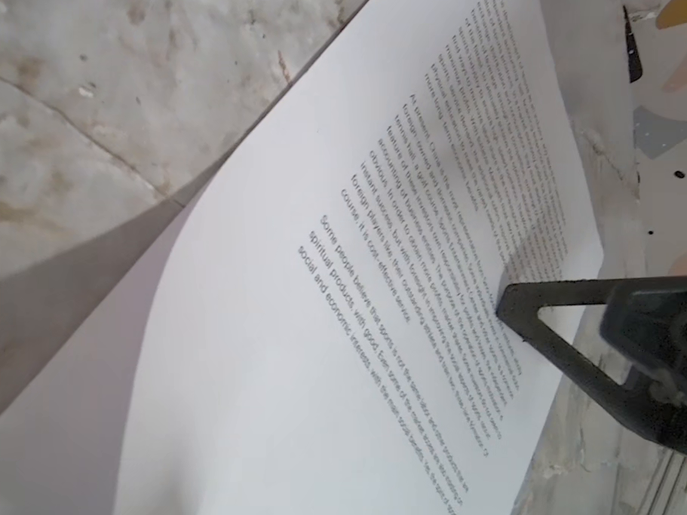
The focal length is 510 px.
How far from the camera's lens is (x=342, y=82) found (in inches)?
6.64

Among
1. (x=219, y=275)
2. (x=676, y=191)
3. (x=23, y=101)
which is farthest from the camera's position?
(x=676, y=191)

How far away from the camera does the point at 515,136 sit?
0.868 ft

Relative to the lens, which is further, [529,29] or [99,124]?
[529,29]

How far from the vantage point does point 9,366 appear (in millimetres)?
85

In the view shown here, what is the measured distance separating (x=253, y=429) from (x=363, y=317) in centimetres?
5.6

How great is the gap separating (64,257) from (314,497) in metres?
0.101

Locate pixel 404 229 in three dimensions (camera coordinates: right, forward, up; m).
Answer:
(0.019, 0.193, 0.008)

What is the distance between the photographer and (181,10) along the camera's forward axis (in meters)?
0.121

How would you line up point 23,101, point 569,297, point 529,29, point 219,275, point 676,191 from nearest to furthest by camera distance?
point 23,101, point 219,275, point 569,297, point 529,29, point 676,191

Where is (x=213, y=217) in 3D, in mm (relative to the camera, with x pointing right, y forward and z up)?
(-33, 127, 9)

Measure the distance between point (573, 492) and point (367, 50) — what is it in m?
0.267

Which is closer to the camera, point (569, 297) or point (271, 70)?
point (271, 70)

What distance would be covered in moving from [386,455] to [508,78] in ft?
0.547

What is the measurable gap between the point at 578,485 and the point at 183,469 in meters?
0.283

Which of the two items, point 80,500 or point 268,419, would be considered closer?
point 80,500

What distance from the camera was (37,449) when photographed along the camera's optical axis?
0.089 metres

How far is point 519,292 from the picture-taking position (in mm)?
246

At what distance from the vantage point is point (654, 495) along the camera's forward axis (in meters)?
0.453

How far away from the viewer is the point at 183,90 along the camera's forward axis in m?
0.121

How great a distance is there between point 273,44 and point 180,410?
96 mm

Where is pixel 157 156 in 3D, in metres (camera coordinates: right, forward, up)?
(-0.044, 0.115, 0.022)

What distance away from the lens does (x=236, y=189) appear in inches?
5.23
